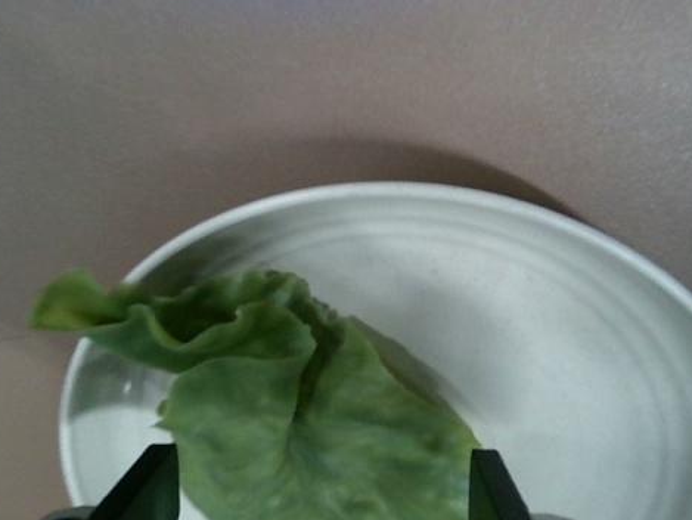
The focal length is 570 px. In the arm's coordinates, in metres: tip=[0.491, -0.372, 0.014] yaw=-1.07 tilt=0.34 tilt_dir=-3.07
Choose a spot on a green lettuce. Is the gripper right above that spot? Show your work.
Green lettuce: at (317, 458)
Spot straight below the gripper: (328, 467)
Offset right in the picture: about -0.003 m
Offset up in the picture: about 0.003 m
Picture right, in the arm's axes = (cos(yaw), sin(yaw)) = (cos(-1.07), sin(-1.07)) = (0.480, -0.877)
Picture up, in the arm's axes = (-sin(yaw), cos(yaw)) = (0.877, 0.480)
Move = offset right * picture right + offset up * picture up = -0.003 * (0.480, -0.877) + 0.003 * (0.877, 0.480) = (0.001, 0.004) m
Target = tip + move = (0.491, -0.372) + (0.001, 0.004) = (0.492, -0.368) m
Distance to move = sqrt(0.001^2 + 0.004^2) = 0.004 m
Lined up (within 0.02 m)? 0.004 < 0.02, so yes
